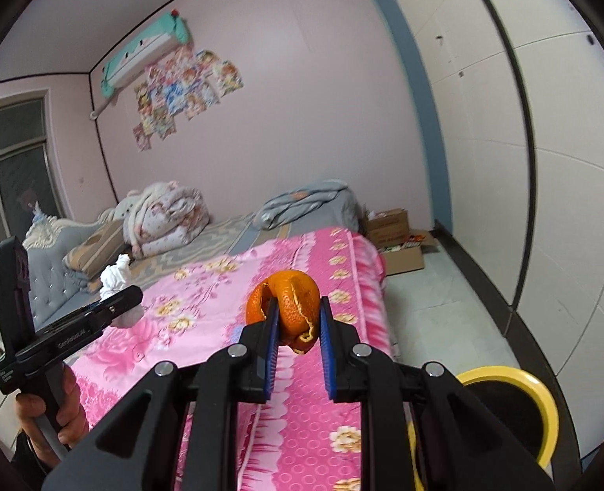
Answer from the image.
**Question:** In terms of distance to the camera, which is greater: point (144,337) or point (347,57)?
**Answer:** point (347,57)

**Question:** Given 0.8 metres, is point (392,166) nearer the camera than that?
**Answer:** no

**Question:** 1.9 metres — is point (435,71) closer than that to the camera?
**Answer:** yes

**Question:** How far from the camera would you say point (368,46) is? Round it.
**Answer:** approx. 1.2 metres

